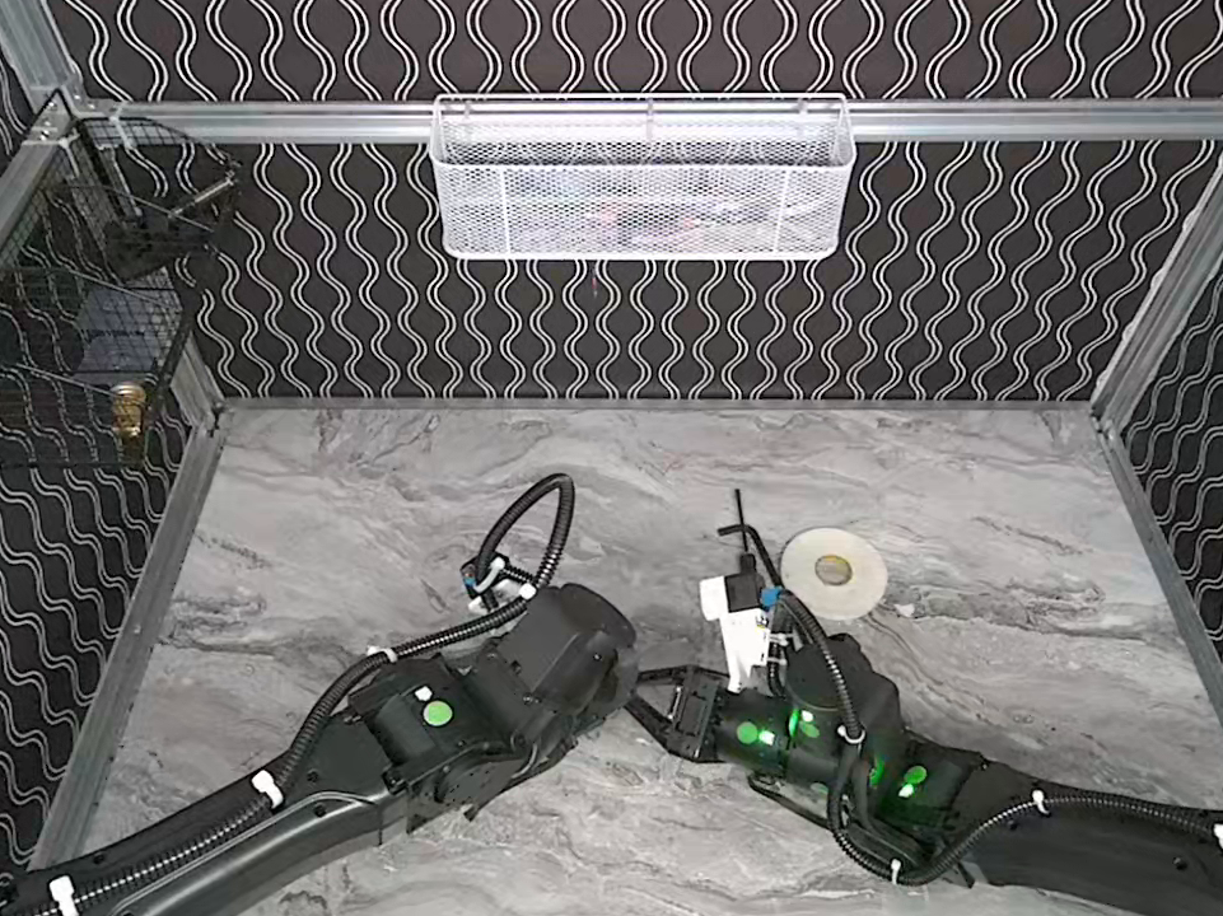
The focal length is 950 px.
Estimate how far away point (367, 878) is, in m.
0.856
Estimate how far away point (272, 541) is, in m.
1.096
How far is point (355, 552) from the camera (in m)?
1.085
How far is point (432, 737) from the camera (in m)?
0.510
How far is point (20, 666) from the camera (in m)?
0.882
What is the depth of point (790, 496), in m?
1.133
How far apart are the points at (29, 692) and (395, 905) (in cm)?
40.6
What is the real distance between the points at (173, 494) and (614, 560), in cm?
56.7
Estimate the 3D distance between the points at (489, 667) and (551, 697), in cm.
4.2
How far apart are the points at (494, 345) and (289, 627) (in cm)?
42.9
